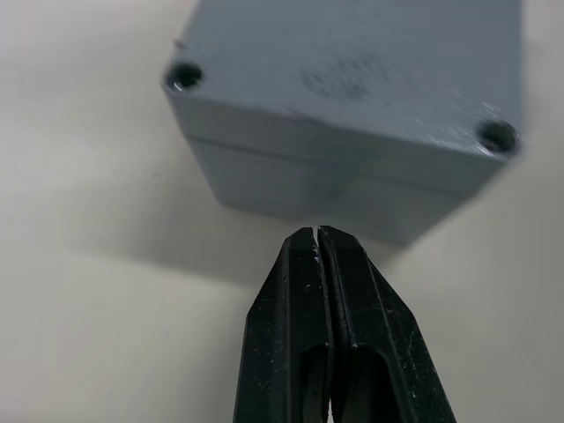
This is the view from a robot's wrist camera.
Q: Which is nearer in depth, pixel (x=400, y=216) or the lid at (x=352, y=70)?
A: lid at (x=352, y=70)
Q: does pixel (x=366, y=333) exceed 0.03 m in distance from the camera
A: yep
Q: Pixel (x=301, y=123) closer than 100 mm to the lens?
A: yep
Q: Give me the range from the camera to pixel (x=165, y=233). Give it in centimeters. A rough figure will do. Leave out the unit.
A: 12
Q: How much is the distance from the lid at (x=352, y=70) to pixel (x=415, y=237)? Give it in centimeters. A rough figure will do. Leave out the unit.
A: 6
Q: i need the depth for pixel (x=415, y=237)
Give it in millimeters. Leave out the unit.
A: 107
